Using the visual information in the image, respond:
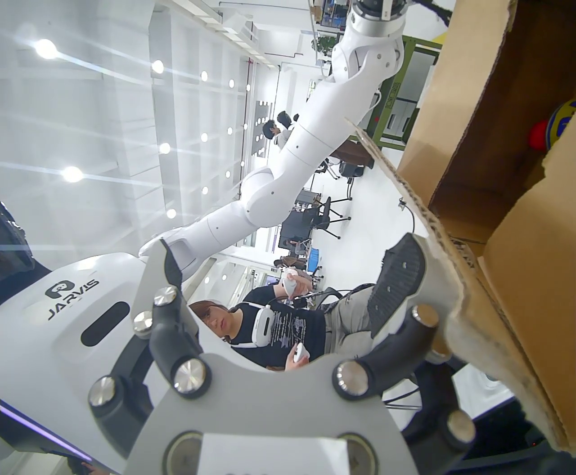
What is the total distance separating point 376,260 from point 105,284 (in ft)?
6.85

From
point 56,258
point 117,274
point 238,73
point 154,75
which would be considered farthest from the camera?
point 238,73

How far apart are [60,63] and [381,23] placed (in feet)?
12.92

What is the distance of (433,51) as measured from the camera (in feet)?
3.92

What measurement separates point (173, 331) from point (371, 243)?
239.0 cm

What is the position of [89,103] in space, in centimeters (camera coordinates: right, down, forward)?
(-262.3, -181.1, 289.6)

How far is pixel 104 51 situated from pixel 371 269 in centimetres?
454.5

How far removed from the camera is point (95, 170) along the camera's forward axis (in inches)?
126.77

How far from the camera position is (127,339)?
0.958ft

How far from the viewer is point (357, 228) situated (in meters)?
2.79

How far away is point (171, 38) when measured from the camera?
13.126 ft

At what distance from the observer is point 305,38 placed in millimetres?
5656

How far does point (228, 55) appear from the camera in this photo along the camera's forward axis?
5640mm

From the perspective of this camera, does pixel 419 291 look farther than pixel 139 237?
No

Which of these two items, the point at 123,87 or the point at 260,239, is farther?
the point at 260,239

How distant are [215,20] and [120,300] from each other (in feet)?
21.59

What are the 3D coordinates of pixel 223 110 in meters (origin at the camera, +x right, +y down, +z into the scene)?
(-1.489, -3.394, 5.977)

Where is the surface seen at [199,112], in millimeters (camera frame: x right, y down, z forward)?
(-1885, -2909, 5195)

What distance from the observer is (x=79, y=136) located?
9.461 ft

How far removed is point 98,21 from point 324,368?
4.62 m

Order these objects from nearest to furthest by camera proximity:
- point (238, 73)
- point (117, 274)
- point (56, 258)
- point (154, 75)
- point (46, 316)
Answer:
point (46, 316), point (117, 274), point (56, 258), point (154, 75), point (238, 73)

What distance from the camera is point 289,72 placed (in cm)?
612.6

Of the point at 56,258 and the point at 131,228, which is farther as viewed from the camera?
the point at 131,228
